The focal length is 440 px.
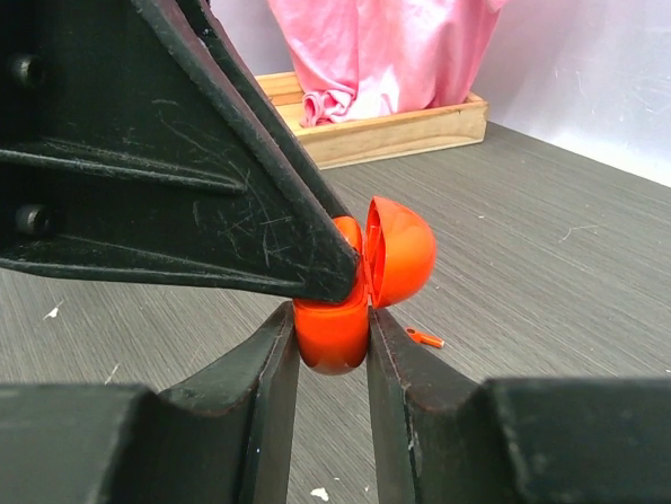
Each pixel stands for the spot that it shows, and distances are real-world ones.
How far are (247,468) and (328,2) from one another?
2.201ft

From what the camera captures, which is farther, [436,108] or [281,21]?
[281,21]

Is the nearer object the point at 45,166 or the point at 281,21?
the point at 45,166

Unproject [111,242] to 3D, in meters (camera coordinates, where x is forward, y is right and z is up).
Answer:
(0.102, -0.052, 0.002)

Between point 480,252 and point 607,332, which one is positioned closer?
point 607,332

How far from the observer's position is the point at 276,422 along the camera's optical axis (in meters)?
0.092

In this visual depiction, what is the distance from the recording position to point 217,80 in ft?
0.290

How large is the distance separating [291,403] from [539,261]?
35.3 cm

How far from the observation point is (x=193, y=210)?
0.100 meters

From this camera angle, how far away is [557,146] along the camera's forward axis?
61.5 centimetres

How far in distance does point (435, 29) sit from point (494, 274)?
0.289 m

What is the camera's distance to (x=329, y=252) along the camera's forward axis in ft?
0.348

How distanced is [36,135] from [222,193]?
0.039 m

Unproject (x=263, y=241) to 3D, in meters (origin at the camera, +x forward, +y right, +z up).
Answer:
(0.104, -0.017, 0.002)

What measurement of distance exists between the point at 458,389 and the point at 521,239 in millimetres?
395

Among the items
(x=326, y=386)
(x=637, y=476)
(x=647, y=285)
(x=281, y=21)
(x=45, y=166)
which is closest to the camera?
(x=637, y=476)

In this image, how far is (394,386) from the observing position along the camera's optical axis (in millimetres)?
79

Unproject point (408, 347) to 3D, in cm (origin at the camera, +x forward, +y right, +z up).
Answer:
(10.1, 1.7, -2.2)

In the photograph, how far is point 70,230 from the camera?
3.95 inches

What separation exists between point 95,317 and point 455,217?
0.355 m

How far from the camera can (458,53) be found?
0.525 metres

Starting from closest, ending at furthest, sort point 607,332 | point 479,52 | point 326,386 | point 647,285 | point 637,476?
point 637,476 < point 326,386 < point 607,332 < point 647,285 < point 479,52

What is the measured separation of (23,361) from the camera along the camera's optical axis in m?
0.338
